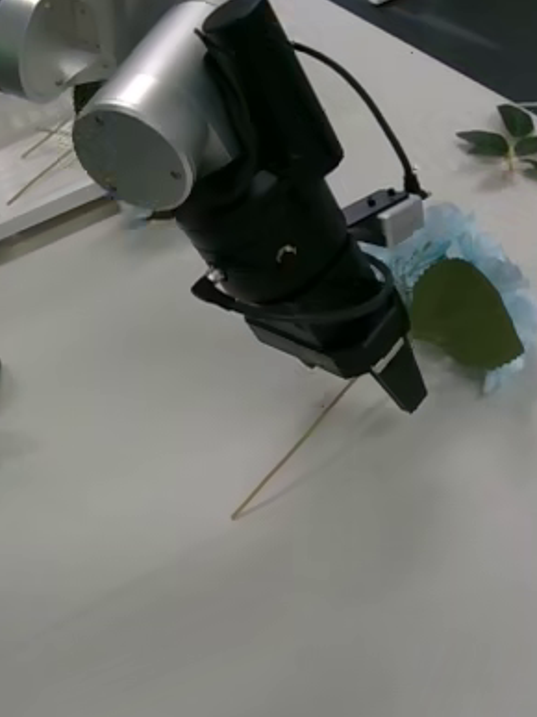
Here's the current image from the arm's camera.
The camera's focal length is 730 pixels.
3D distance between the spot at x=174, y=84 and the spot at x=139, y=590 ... 34.3 centimetres
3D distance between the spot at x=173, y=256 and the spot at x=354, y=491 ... 34.2 centimetres
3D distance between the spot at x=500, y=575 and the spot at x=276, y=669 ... 15.0 centimetres
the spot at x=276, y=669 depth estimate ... 46.1 centimetres
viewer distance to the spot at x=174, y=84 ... 33.7 centimetres
